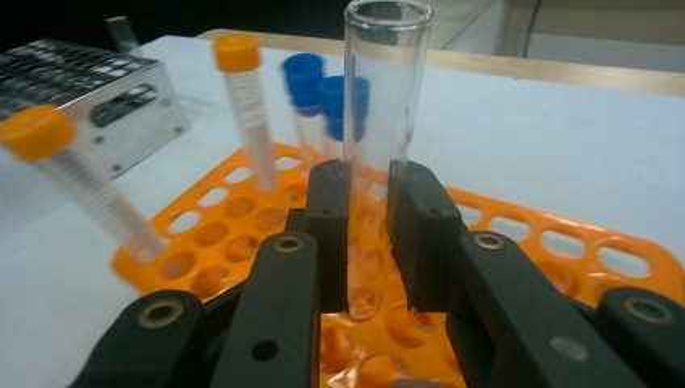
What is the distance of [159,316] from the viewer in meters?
0.06

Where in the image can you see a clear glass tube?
(380, 122)

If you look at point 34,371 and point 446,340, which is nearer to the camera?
point 446,340

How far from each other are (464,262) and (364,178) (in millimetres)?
27

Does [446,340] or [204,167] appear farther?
[204,167]

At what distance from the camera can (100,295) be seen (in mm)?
225

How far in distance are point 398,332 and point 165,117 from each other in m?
0.31

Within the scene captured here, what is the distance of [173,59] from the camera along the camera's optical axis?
0.54 meters

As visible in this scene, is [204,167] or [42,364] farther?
[204,167]

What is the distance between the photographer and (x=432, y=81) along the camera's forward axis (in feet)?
1.27

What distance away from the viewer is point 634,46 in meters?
1.32

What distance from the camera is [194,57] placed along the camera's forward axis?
1.760ft

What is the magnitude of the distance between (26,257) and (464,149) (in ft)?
1.14

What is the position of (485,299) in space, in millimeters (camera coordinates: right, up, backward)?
(25, -18, -60)

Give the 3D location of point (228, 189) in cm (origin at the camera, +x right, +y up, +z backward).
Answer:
(-6.8, 0.2, -21.2)

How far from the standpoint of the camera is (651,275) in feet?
0.46

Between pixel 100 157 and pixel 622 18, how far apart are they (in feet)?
5.10

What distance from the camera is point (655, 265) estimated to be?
0.14 m
